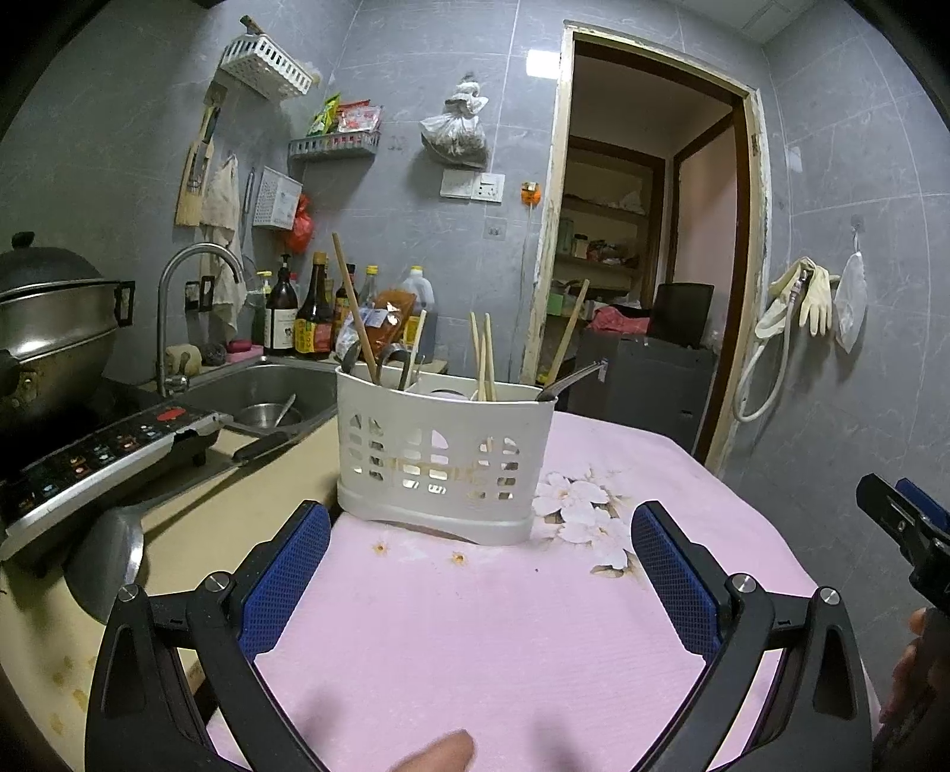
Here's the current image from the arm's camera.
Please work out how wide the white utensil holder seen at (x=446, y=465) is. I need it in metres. 0.174
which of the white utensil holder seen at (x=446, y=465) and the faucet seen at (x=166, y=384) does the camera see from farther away faucet
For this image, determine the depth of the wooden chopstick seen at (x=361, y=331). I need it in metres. 0.282
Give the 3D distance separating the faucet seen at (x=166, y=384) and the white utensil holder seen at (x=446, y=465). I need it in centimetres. 52.5
